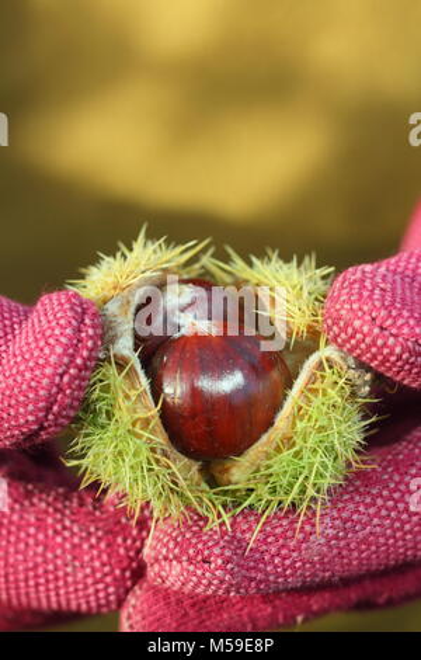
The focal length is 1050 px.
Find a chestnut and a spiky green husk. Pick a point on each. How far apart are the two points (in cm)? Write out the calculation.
Chestnut: at (216, 391), depth: about 21.0 cm
Spiky green husk: at (138, 444), depth: about 20.9 cm
Difference in the image plane: about 1.9 cm
Depth difference = 21.0 - 20.9 = 0.1 cm
Total distance = sqrt(difference in the image plane^2 + depth difference^2) = sqrt(1.9^2 + 0.1^2) = 1.9 cm
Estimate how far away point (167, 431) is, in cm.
21.6
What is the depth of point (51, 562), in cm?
22.9
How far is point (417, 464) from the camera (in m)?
0.221
